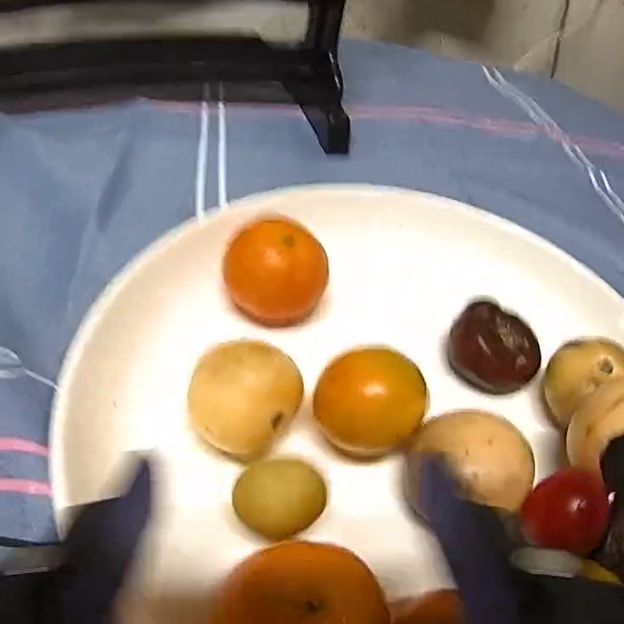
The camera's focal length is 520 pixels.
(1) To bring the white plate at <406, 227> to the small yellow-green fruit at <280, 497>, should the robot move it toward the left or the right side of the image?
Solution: Left.
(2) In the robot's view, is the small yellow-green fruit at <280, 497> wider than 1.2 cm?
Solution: Yes.
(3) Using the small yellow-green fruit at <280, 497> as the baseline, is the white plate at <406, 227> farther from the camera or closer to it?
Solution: Farther.
